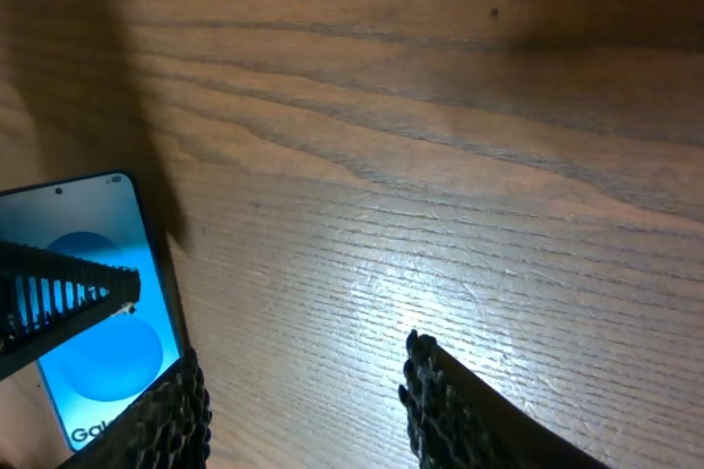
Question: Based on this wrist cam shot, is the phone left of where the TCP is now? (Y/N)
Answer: Y

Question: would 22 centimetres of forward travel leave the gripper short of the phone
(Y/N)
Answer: N

